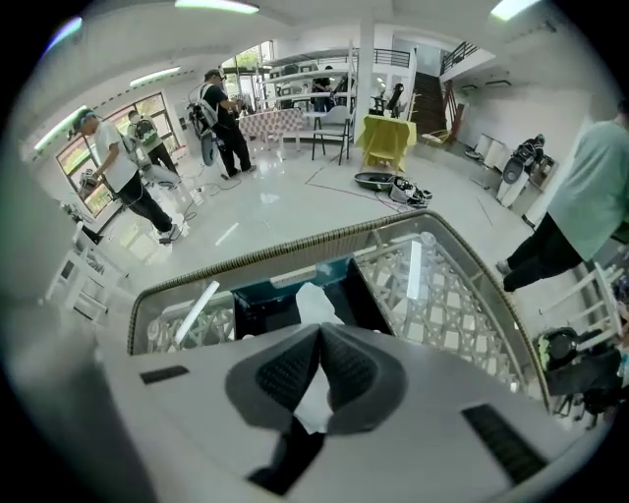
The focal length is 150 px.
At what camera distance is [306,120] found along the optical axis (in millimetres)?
2499

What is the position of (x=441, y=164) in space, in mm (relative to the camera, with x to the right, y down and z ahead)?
(2466, -1742, 2264)

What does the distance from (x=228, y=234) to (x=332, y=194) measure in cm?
107.2

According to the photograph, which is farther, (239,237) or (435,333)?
(239,237)

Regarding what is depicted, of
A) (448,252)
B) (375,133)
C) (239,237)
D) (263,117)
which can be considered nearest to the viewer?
(448,252)

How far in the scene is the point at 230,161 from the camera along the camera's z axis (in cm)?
170.4

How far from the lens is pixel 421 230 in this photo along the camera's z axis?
0.248 metres

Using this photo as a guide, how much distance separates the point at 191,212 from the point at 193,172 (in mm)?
1837

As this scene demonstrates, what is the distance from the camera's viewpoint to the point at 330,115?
1724 millimetres

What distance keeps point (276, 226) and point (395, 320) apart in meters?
1.166

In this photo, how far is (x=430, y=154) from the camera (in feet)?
7.385

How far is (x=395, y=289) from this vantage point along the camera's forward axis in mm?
183

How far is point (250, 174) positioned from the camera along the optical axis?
188.6 centimetres

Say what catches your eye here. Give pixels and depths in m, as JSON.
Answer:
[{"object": "teal inner wall", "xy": [294, 283], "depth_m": 0.157}]

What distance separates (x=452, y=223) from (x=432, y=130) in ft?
14.331

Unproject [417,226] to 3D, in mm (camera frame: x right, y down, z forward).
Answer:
(184, -45, 252)

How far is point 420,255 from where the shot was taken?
214mm

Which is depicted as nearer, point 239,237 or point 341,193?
point 239,237
